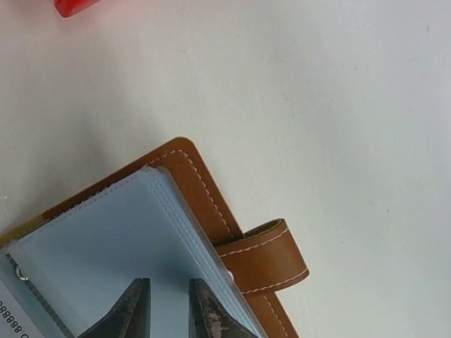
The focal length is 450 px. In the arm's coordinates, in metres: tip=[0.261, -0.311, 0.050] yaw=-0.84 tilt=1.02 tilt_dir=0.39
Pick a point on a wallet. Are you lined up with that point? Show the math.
Wallet: at (147, 226)
Going straight down, the gripper lands at: (169, 288)
Error right in the picture ≈ -0.010 m
Error up in the picture ≈ 0.021 m
Picture right, in the arm's axes = (cos(yaw), sin(yaw)) = (cos(-0.84), sin(-0.84)) = (0.667, -0.745)
Picture up, in the arm's axes = (-sin(yaw), cos(yaw)) = (0.745, 0.667)
Move = error right * picture right + error up * picture up = -0.010 * (0.667, -0.745) + 0.021 * (0.745, 0.667) = (0.009, 0.021) m
Goal = tip + move = (0.261, -0.311) + (0.009, 0.021) = (0.270, -0.290) m
Length of the move = sqrt(0.009^2 + 0.021^2) = 0.023 m
Lined up (within 0.02 m)? 0.023 >= 0.02, so no
